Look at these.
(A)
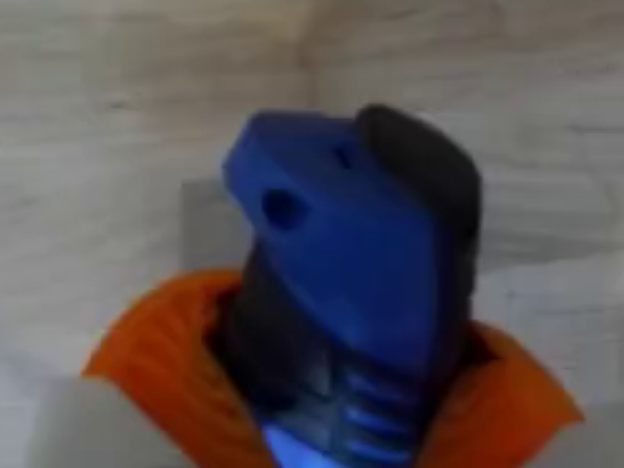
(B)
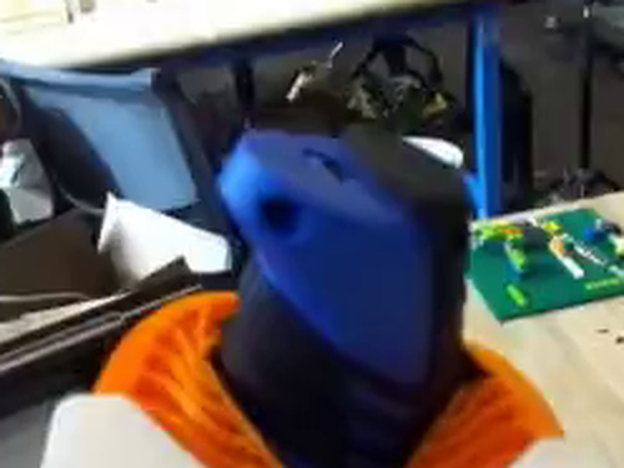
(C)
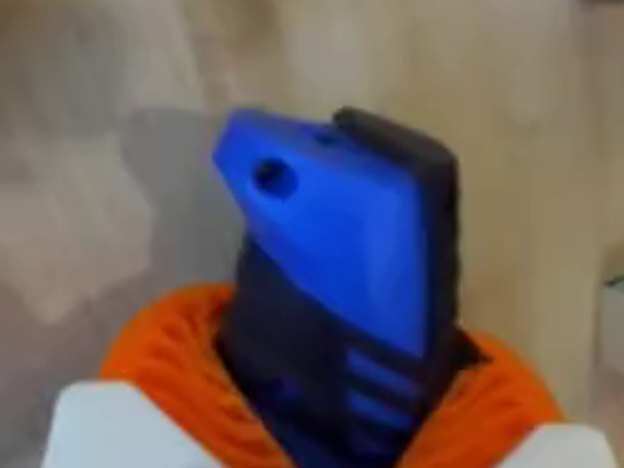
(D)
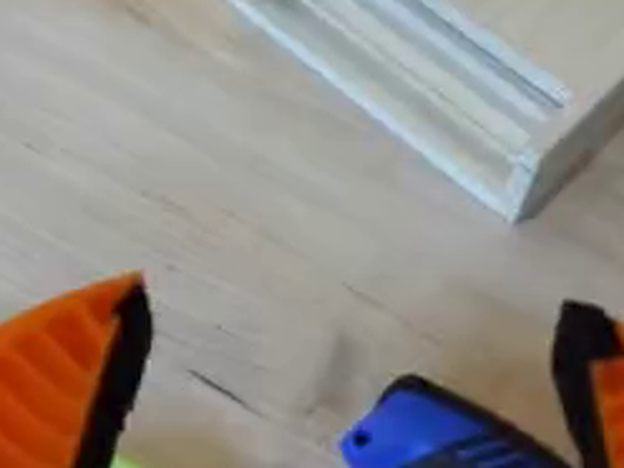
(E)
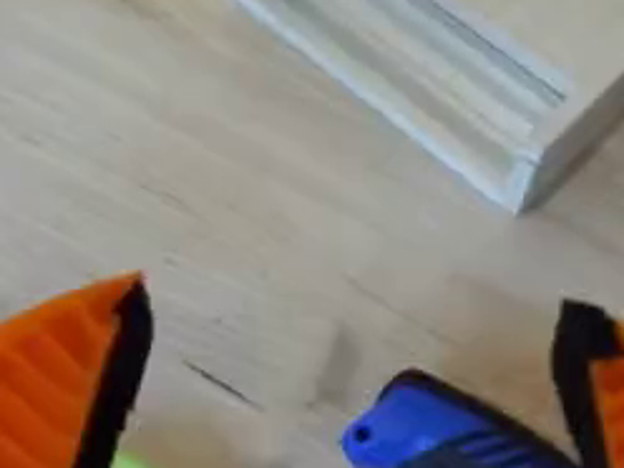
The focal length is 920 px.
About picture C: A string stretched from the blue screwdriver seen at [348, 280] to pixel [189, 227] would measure 6.2 centimeters.
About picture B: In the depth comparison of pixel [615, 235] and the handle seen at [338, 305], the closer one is the handle seen at [338, 305].
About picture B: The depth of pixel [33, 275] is 108.9 centimeters.
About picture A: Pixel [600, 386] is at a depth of 25.8 centimeters.
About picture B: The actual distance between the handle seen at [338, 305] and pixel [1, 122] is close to 164.3 centimeters.
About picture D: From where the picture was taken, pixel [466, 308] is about 38.7 centimeters away.
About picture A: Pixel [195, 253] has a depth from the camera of 23.6 centimeters.
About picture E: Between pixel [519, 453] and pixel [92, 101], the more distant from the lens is pixel [92, 101].
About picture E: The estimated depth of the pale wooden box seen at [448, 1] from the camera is 39.3 centimeters.
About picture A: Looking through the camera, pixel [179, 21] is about 21.9 centimeters away.
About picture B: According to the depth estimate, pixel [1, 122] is 169.1 centimeters from the camera.
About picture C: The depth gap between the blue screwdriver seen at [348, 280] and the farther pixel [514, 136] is 11.5 centimeters.
